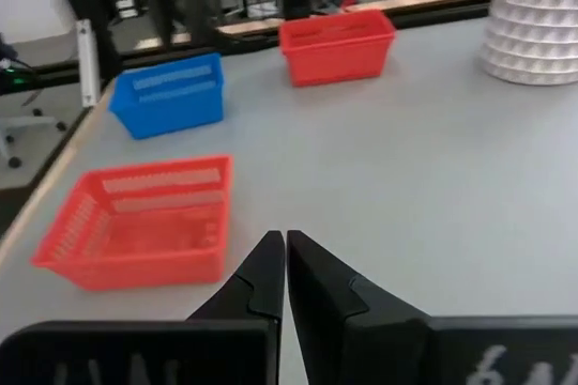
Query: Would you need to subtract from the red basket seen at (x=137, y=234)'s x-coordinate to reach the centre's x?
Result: no
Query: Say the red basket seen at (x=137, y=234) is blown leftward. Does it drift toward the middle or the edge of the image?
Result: the edge
